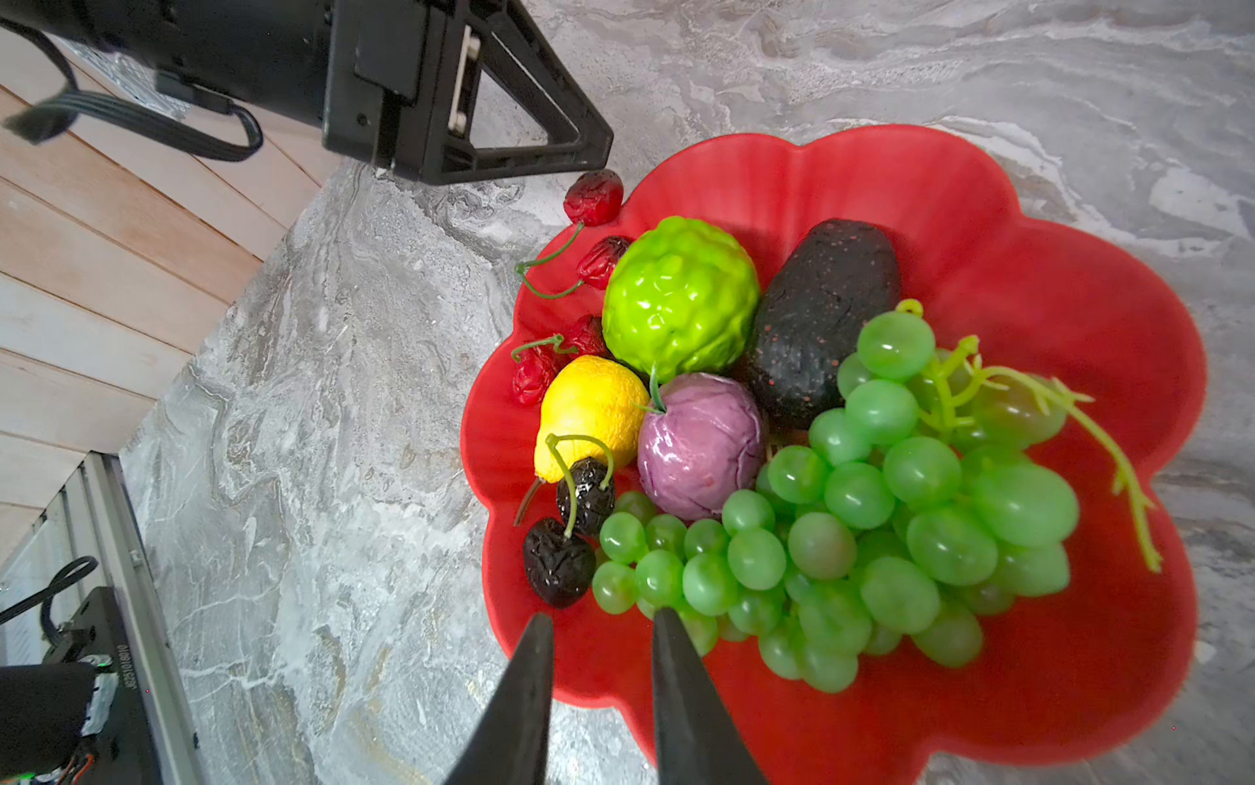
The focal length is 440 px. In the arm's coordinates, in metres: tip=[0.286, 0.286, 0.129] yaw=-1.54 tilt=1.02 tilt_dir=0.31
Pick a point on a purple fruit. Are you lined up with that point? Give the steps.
Purple fruit: at (699, 456)
Spot straight below the gripper: (704, 633)
Error right in the image ≈ 0.016 m
Error up in the image ≈ 0.055 m
Image right, in the arm's axes = (cos(yaw), sin(yaw)) = (cos(-1.54), sin(-1.54)) = (0.031, -1.000)
Image up, in the arm's axes = (-sin(yaw), cos(yaw)) = (1.000, 0.031)
Move = error right × image right + error up × image up = 0.016 × (0.031, -1.000) + 0.055 × (1.000, 0.031) = (0.055, -0.014) m
Target = tip + move = (0.286, 0.286) + (0.055, -0.014) = (0.341, 0.272) m
Length of the move = √(0.055² + (-0.014)²) = 0.057 m
Lined up (within 0.02 m)? 0.057 ≥ 0.02, so no
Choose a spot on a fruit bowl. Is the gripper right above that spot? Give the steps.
Fruit bowl: at (1074, 677)
Spot straight below the gripper: (704, 633)
Error right in the image ≈ 0.102 m
Error up in the image ≈ -0.010 m
Image right, in the arm's axes = (cos(yaw), sin(yaw)) = (cos(-1.54), sin(-1.54)) = (0.031, -1.000)
Image up, in the arm's axes = (-sin(yaw), cos(yaw)) = (1.000, 0.031)
Move = error right × image right + error up × image up = 0.102 × (0.031, -1.000) + (-0.010) × (1.000, 0.031) = (-0.007, -0.102) m
Target = tip + move = (0.286, 0.286) + (-0.007, -0.102) = (0.279, 0.184) m
Length of the move = √((-0.007)² + (-0.102)²) = 0.102 m
Lined up (within 0.02 m)? 0.102 ≥ 0.02, so no
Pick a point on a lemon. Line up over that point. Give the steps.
Lemon: at (595, 399)
Spot straight below the gripper: (704, 633)
Error right in the image ≈ -0.026 m
Error up in the image ≈ 0.086 m
Image right, in the arm's axes = (cos(yaw), sin(yaw)) = (cos(-1.54), sin(-1.54)) = (0.031, -1.000)
Image up, in the arm's axes = (-sin(yaw), cos(yaw)) = (1.000, 0.031)
Move = error right × image right + error up × image up = -0.026 × (0.031, -1.000) + 0.086 × (1.000, 0.031) = (0.085, 0.029) m
Target = tip + move = (0.286, 0.286) + (0.085, 0.029) = (0.371, 0.315) m
Length of the move = √(0.085² + 0.029²) = 0.090 m
Lined up before the move (within 0.02 m)? 0.090 ≥ 0.02, so no
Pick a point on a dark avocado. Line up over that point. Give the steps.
Dark avocado: at (834, 284)
Spot straight below the gripper: (704, 633)
Error right in the image ≈ 0.074 m
Error up in the image ≈ 0.109 m
Image right, in the arm's axes = (cos(yaw), sin(yaw)) = (cos(-1.54), sin(-1.54)) = (0.031, -1.000)
Image up, in the arm's axes = (-sin(yaw), cos(yaw)) = (1.000, 0.031)
Move = error right × image right + error up × image up = 0.074 × (0.031, -1.000) + 0.109 × (1.000, 0.031) = (0.111, -0.071) m
Target = tip + move = (0.286, 0.286) + (0.111, -0.071) = (0.397, 0.215) m
Length of the move = √(0.111² + (-0.071)²) = 0.132 m
Lined up before the move (within 0.02 m)? 0.132 ≥ 0.02, so no
